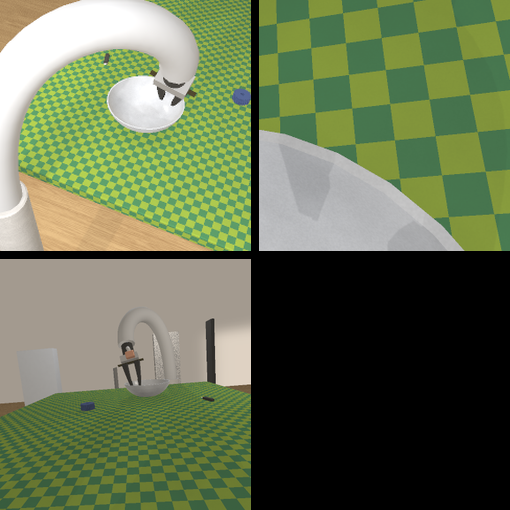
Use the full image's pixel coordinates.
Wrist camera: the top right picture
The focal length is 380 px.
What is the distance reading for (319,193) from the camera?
11.4 centimetres

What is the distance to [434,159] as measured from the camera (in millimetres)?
153

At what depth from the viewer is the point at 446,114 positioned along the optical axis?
159 millimetres

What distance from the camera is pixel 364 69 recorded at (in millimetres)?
166

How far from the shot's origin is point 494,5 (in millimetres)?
175
